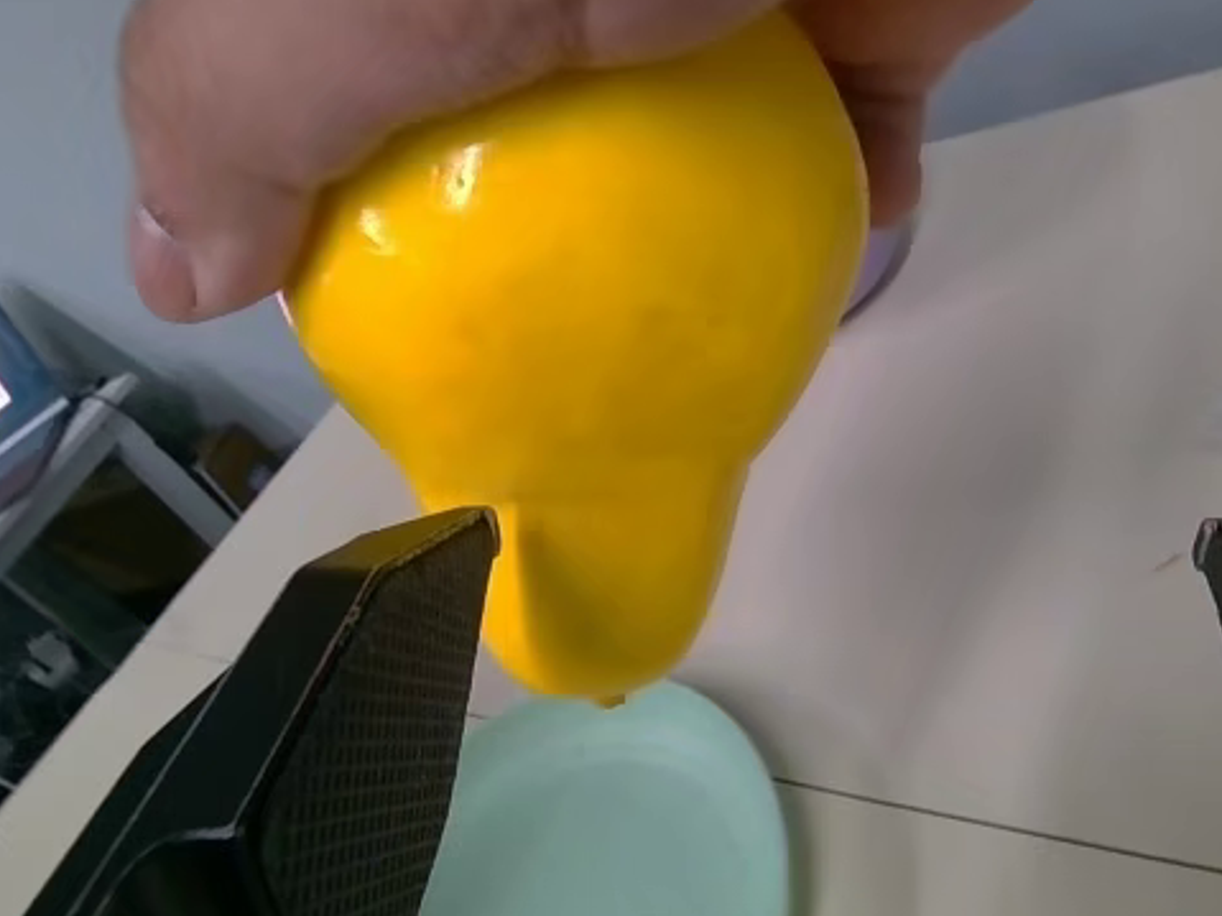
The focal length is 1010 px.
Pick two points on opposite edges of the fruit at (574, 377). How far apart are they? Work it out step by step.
Actual span: about 5.8 cm
Edge pixels: (408, 481), (867, 195)
Span in pixels = sqrt((867 - 408)^2 + (481 - 195)^2) = 541 px
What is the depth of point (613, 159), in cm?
8.7
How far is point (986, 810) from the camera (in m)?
0.282
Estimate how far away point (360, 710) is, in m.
0.070
